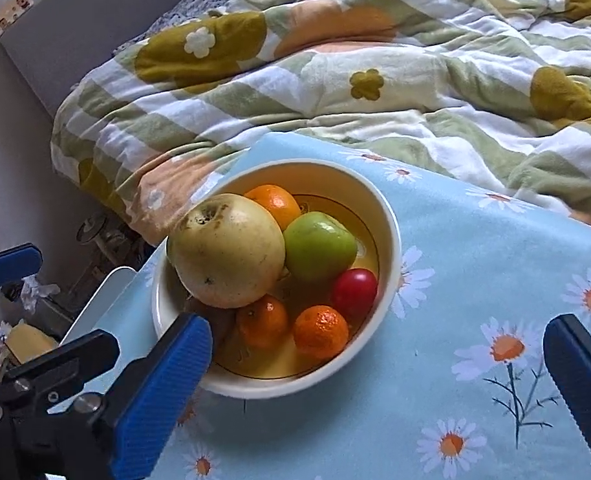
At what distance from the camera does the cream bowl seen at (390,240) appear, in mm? 263 mm
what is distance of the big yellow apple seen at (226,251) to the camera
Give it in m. 0.224 m
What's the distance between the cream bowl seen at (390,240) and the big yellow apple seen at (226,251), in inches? 4.3 in
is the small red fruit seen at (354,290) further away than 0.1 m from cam yep
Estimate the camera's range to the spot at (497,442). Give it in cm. 19.5 cm
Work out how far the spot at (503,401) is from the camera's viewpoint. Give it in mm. 208 mm
